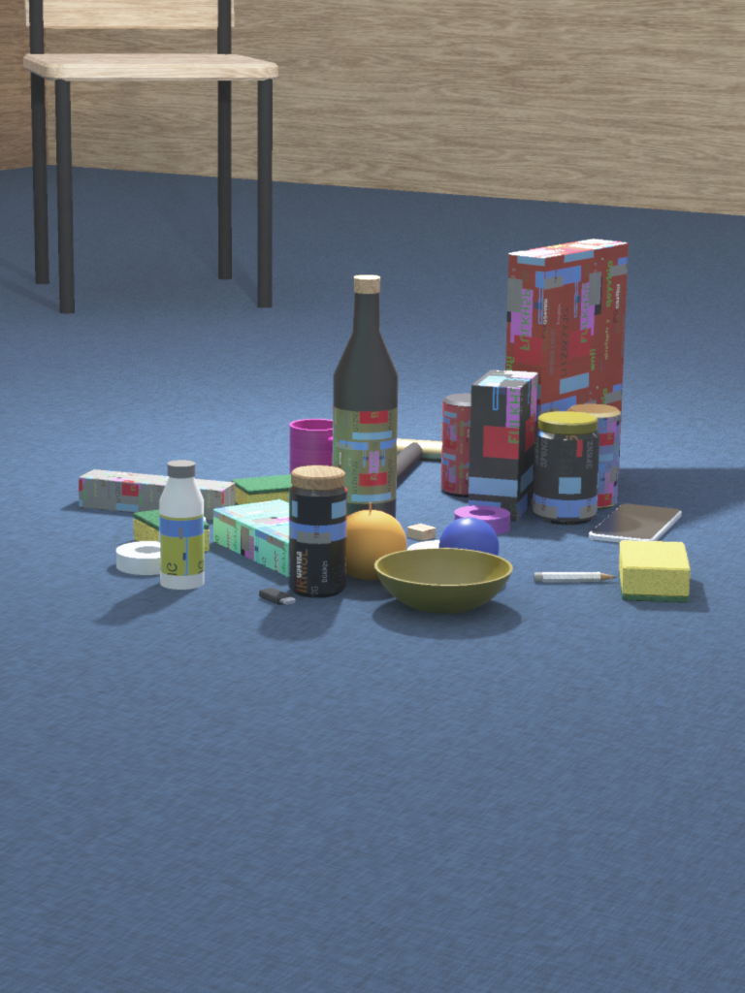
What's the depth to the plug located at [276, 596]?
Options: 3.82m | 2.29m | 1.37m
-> 2.29m
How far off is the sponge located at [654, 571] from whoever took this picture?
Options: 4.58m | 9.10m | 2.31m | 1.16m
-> 2.31m
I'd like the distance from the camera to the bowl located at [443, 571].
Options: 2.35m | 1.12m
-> 2.35m
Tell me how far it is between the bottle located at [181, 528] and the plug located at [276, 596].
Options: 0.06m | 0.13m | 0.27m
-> 0.13m
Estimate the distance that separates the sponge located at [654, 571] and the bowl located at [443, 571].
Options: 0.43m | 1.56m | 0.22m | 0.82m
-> 0.22m
